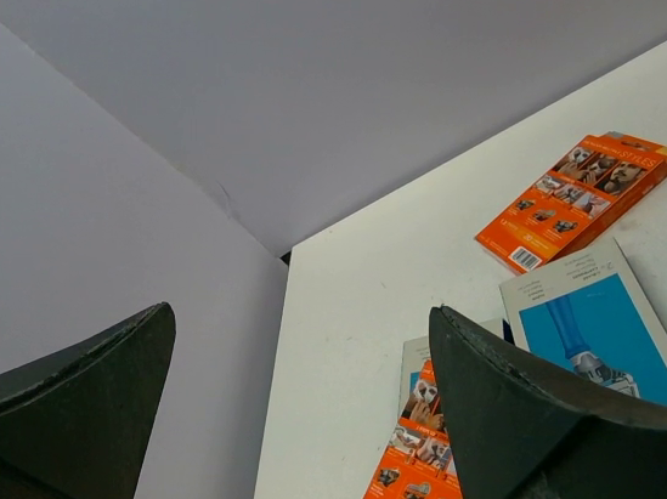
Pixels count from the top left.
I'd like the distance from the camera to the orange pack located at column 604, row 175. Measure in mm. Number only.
490
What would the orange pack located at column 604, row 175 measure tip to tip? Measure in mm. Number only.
177
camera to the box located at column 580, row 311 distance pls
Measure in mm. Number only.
412
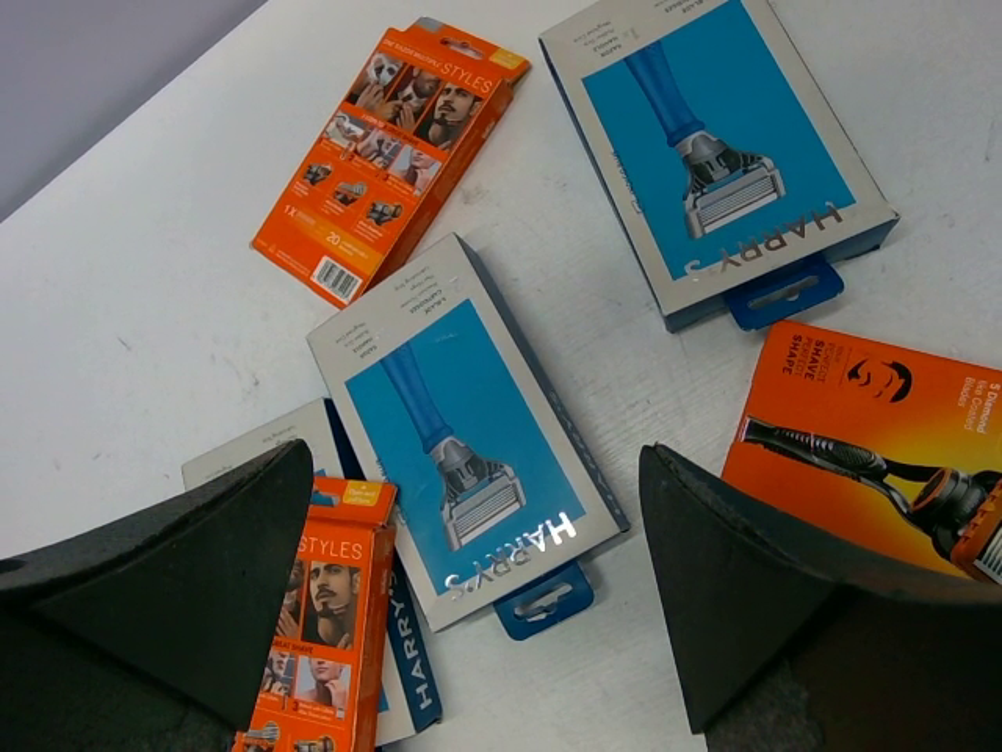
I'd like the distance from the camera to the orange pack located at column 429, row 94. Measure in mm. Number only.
384
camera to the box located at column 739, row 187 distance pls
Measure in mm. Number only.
303
